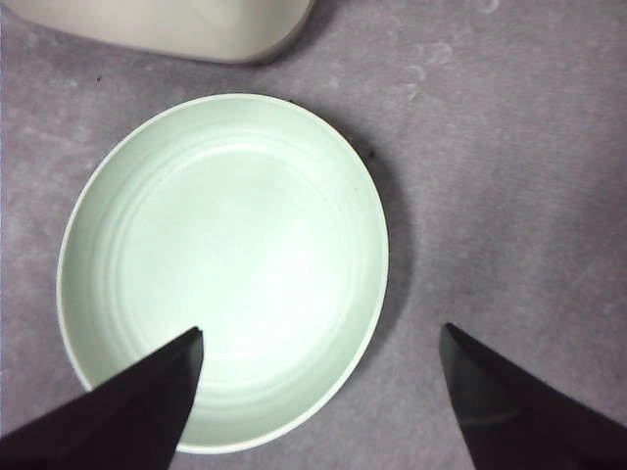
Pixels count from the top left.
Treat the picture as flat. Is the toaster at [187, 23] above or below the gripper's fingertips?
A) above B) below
A
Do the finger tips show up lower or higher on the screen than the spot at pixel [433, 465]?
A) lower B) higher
B
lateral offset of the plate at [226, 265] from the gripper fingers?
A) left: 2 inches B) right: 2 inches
A
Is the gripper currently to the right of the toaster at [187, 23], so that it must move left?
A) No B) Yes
B
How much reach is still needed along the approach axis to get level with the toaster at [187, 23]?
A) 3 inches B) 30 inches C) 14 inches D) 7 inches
D
